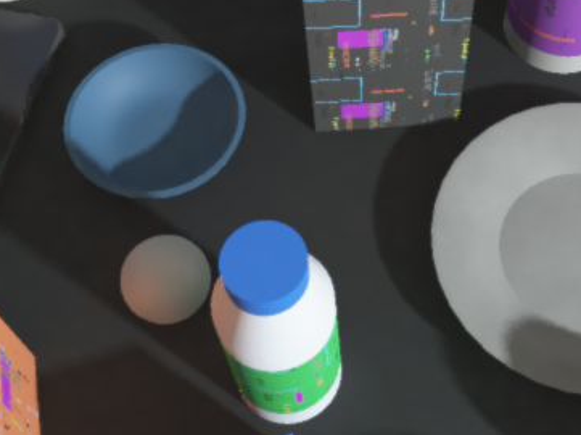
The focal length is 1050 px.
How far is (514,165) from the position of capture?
19.43 inches

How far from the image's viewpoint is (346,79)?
47.9 centimetres

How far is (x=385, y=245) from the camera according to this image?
1.614 feet

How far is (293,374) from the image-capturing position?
1.318 ft

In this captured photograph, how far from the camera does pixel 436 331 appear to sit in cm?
47.2

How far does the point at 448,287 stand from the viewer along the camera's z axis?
1.516 ft
